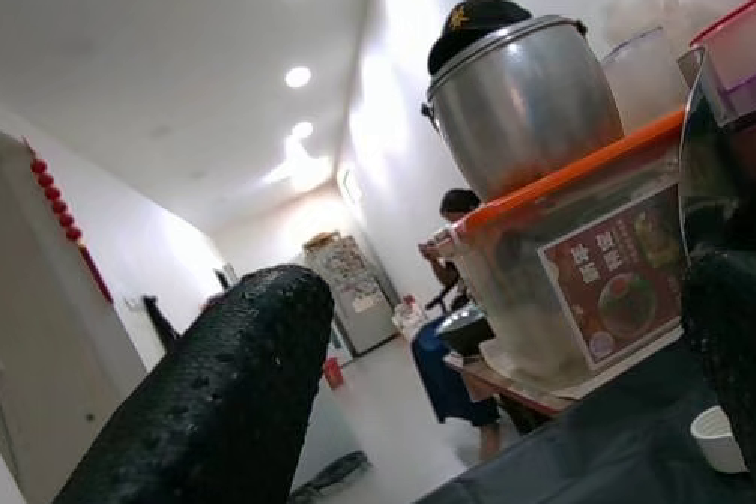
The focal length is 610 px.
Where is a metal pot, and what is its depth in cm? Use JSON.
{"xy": [523, 97], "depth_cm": 100.0}
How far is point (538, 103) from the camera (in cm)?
100.0
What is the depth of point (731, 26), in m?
1.147
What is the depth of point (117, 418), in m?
0.063
